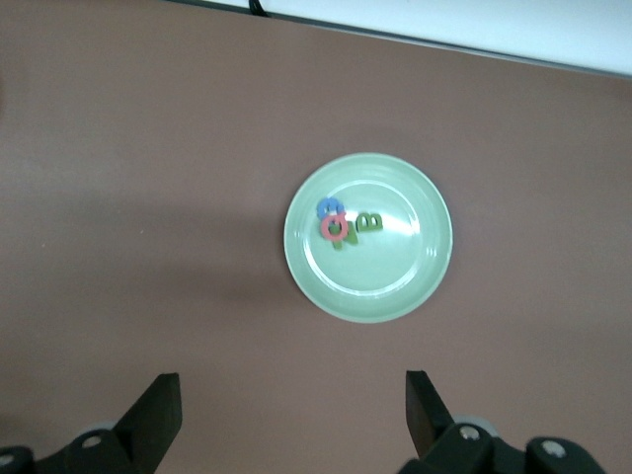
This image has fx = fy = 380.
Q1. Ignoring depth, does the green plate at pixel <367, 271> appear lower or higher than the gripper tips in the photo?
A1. Higher

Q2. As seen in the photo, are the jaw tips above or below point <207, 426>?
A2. Above

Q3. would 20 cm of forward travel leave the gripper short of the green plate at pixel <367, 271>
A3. Yep

